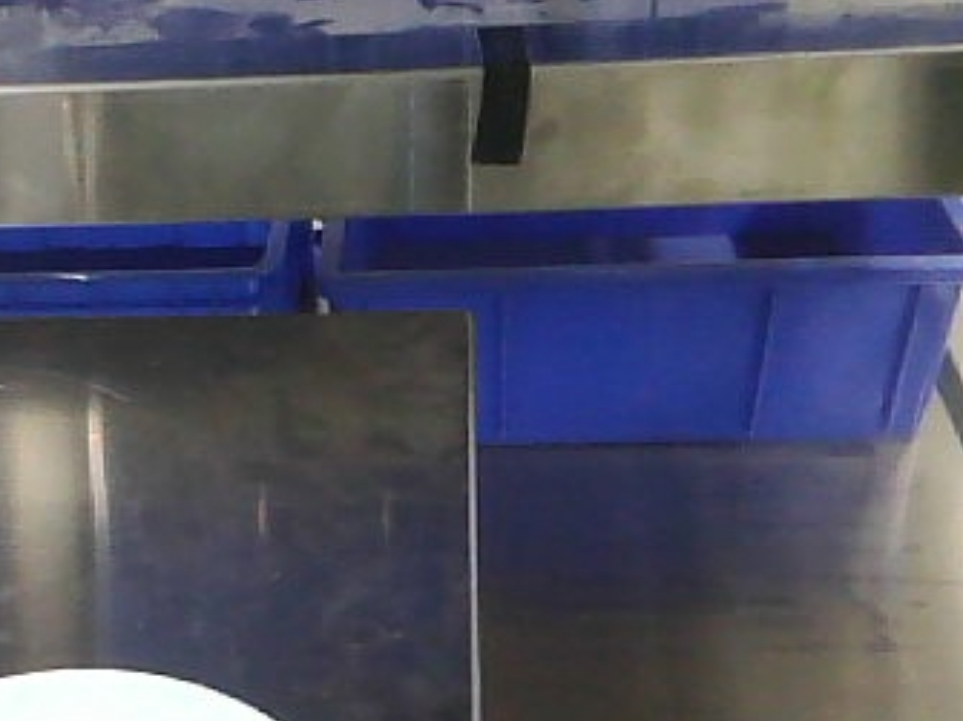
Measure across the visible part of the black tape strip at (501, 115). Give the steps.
Real size ≈ 5.2 cm
Opposite edges: (499, 165), (506, 28)
Apparent size = sqrt((506 - 499)^2 + (165 - 28)^2) = 137 px
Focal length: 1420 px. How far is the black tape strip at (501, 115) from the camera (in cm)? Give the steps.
Depth = focal length * real size / apparent size = 1420 * 5.2 / 137 = 53.9 cm
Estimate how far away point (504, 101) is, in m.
0.51
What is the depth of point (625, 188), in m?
0.52
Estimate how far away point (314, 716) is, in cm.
40.7
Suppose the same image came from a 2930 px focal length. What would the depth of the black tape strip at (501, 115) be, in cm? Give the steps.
Depth = focal length * real size / apparent size = 2930 * 5.2 / 137 = 111.2 cm
